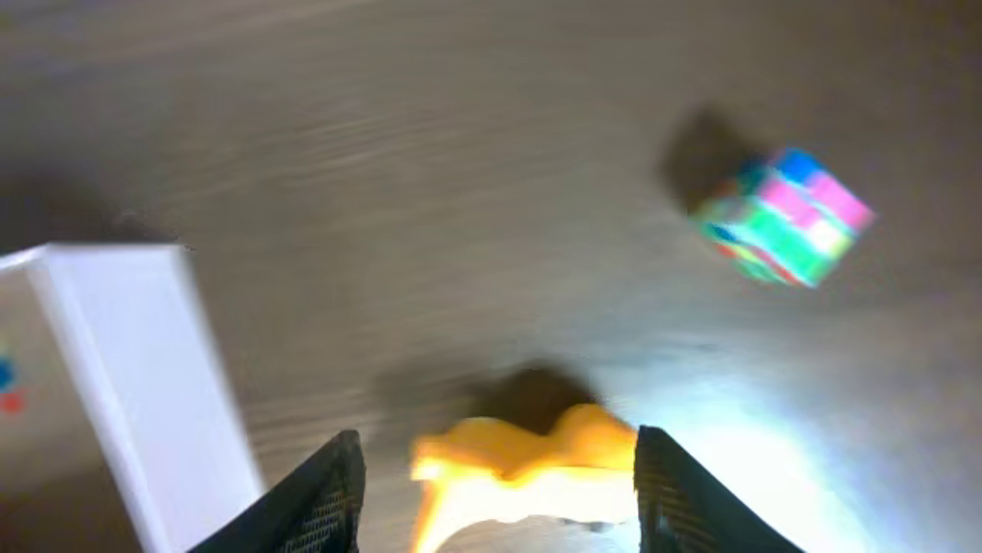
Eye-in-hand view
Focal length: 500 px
How distant is the cube at column 783, row 220 from the gripper fingertips? Reply in plain English. -> approx 26.2cm
How distant is the yellow toy from the gripper fingertips? Reply in plain English. -> approx 20.0cm
